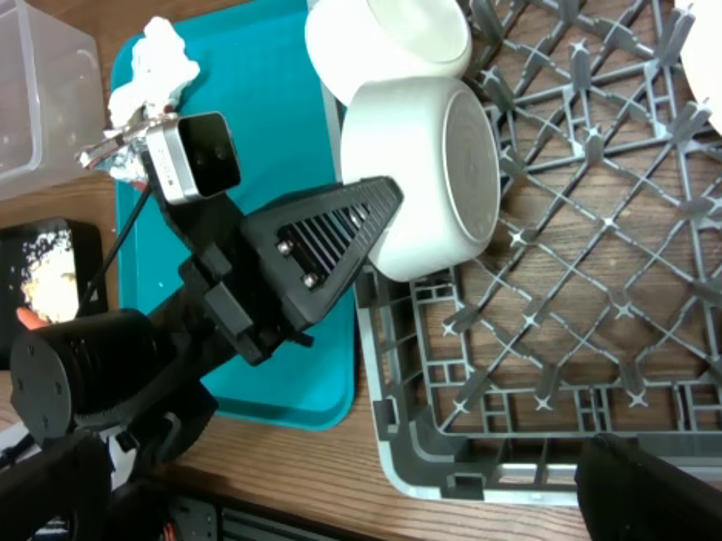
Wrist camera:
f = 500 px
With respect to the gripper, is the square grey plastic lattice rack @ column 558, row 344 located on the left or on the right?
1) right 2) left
1
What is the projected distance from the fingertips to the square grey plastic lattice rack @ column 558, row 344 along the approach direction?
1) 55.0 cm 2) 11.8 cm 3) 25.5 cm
3
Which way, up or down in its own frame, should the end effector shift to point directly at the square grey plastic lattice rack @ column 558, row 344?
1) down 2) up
1
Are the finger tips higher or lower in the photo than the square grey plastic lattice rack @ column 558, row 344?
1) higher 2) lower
2
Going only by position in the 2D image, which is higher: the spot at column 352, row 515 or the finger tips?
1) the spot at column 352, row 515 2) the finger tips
2
